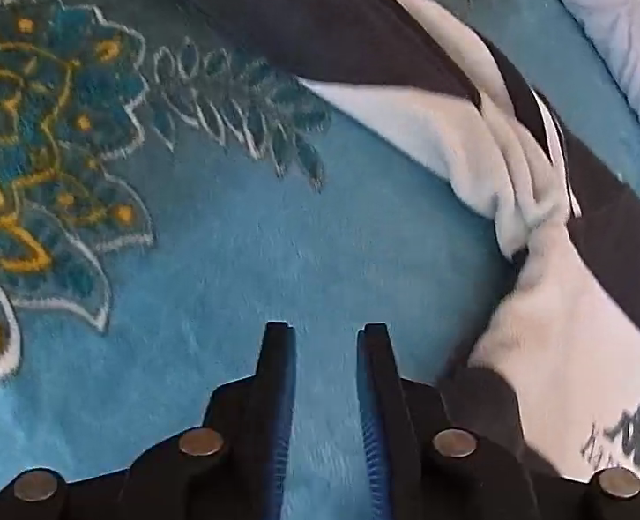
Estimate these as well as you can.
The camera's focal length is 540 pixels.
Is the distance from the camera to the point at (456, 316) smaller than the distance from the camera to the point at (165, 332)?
No.
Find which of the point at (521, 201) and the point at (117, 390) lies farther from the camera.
The point at (521, 201) is the farther one.
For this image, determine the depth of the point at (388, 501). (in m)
Close to 0.073 m.
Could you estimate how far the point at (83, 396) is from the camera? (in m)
0.181 m or so.
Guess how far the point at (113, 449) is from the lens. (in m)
That's 0.182 m.
